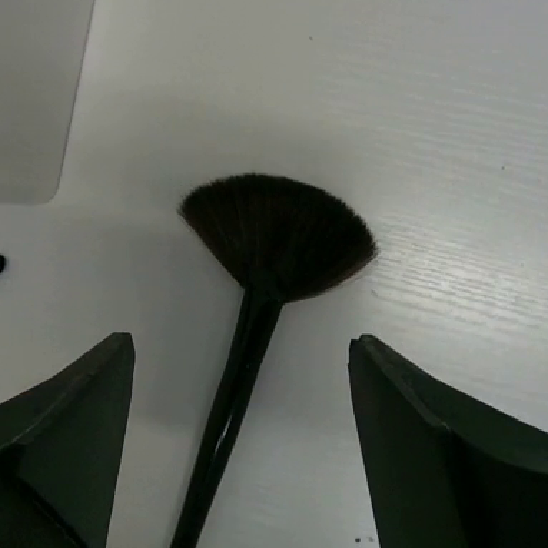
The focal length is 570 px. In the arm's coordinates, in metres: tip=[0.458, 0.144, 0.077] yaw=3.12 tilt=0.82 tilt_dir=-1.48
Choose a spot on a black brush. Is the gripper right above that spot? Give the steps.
Black brush: at (289, 241)
Going straight down, the gripper lands at: (266, 305)
Offset right in the picture ≈ 0.009 m
Offset up in the picture ≈ 0.027 m
Picture right, in the arm's axes = (cos(yaw), sin(yaw)) = (cos(3.12), sin(3.12)) = (-1.000, 0.022)
Picture up, in the arm's axes = (-sin(yaw), cos(yaw)) = (-0.022, -1.000)
Move = offset right × picture right + offset up × picture up = 0.009 × (-1.000, 0.022) + 0.027 × (-0.022, -1.000) = (-0.010, -0.027) m
Target = tip + move = (0.458, 0.144) + (-0.010, -0.027) = (0.448, 0.117) m
Distance to move = √((-0.010)² + (-0.027)²) = 0.029 m
Lined up (within 0.02 m)? 0.029 ≥ 0.02, so no
